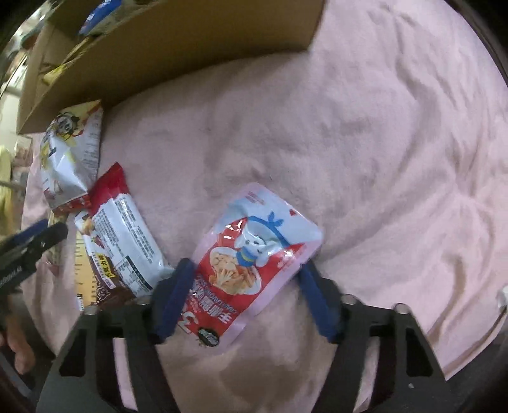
Compared to 2.2 centimetres, is the crisp bag @ (262, 240) wider? Format: JSON
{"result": true}

I want to know how far the bedsheet @ (380, 131) is from the camera. Use cm. Format: JSON
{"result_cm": 9}

